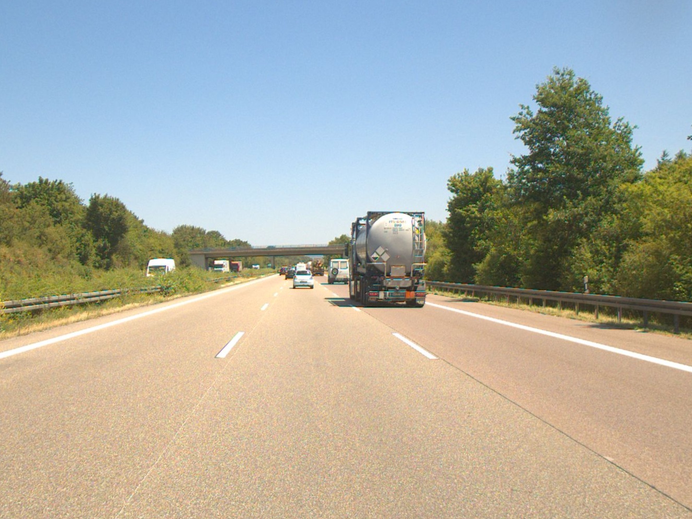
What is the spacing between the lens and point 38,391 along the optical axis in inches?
412

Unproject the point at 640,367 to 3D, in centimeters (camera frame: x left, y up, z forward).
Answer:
(-470, -164, 1371)

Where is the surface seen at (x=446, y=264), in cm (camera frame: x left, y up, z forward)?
(-823, -39, 6950)

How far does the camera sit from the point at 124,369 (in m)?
12.7

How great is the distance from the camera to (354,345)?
1717 cm

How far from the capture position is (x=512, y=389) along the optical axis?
11017 millimetres

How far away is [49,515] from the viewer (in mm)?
5232

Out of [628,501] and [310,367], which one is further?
[310,367]

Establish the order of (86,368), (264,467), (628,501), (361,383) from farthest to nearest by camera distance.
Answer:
1. (86,368)
2. (361,383)
3. (264,467)
4. (628,501)

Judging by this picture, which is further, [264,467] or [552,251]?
[552,251]

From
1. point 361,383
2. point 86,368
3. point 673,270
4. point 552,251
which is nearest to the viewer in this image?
point 361,383

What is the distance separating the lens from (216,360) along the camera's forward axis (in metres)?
14.2

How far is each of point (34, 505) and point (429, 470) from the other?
2.91 m

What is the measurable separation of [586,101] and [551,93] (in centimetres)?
195

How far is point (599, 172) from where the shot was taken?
134ft

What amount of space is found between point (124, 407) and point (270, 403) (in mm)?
1644

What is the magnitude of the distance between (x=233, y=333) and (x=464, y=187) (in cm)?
4553

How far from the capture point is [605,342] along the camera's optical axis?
60.0 feet

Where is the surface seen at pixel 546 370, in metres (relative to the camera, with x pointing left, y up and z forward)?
(-3.05, -1.62, 13.03)

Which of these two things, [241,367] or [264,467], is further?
[241,367]

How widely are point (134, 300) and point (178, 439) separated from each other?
30520 mm

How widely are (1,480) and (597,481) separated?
4.34 metres

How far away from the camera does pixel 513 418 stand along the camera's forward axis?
29.0 ft
